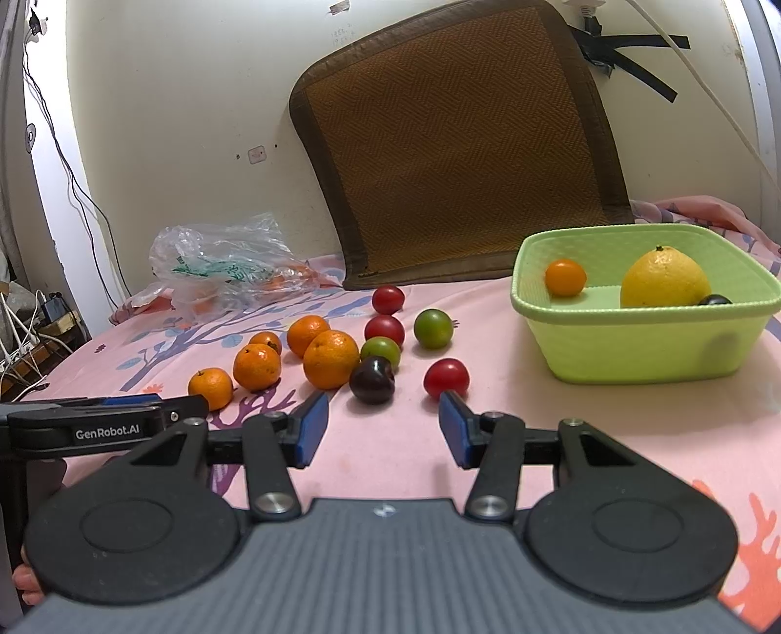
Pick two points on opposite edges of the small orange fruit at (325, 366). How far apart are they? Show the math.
Real size ~ 4.2 cm
Endpoints: (314, 386), (346, 334)
Size in the image = sqrt((346 - 314)**2 + (386 - 334)**2) = 61 px
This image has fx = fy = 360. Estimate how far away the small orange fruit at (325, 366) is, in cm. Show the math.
Depth = focal length * real size / size in the image = 360 * 4.2 / 61 = 24.8 cm
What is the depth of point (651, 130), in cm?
31.6
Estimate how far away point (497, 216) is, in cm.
41.8
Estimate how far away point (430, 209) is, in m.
0.45
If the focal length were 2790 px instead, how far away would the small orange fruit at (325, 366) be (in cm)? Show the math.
Depth = focal length * real size / size in the image = 2790 * 4.2 / 61 = 192.1 cm
